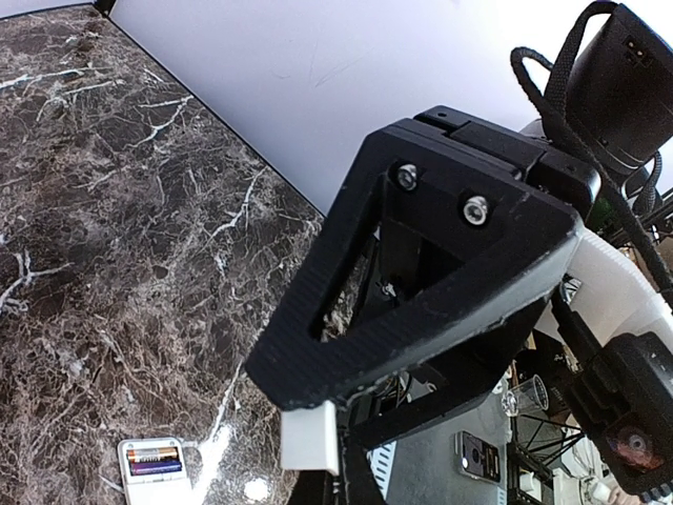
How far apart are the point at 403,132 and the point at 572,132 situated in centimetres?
9.0

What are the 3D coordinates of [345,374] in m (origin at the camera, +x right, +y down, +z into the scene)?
(0.003, 0.023, 0.067)

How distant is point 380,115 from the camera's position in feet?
1.83

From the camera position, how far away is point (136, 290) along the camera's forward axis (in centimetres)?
31.1

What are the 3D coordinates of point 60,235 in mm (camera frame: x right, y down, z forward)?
(-253, -18, 276)

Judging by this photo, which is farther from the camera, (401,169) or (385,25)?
(385,25)

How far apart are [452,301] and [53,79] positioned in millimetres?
522

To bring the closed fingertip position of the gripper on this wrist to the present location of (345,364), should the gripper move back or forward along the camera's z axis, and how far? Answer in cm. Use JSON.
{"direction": "back", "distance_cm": 2.5}

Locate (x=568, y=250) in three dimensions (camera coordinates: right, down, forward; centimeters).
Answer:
(5.4, -0.1, 6.9)

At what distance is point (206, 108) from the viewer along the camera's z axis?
0.53 meters

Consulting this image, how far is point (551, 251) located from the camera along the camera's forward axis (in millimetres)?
67

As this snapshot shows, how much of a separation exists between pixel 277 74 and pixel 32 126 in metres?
0.39

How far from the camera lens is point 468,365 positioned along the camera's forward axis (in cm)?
13.5

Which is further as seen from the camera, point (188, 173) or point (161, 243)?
point (188, 173)

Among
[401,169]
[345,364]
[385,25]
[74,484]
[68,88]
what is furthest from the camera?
[385,25]

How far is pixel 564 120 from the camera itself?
0.12 meters

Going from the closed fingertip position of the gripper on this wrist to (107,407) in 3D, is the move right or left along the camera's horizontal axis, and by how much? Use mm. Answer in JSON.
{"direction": "left", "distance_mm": 182}

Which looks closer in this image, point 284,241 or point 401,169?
point 401,169

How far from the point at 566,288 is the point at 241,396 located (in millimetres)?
313

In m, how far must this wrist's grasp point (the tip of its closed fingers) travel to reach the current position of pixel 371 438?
0.03

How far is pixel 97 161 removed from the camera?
0.34m

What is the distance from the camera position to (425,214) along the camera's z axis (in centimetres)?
9.2

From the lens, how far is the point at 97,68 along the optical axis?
0.40 metres

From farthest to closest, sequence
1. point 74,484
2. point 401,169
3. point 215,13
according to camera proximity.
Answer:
point 215,13
point 74,484
point 401,169

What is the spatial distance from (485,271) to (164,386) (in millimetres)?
300

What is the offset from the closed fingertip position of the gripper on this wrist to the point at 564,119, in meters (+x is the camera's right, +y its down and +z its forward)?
(0.099, -0.112, 0.033)

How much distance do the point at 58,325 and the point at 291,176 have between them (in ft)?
1.62
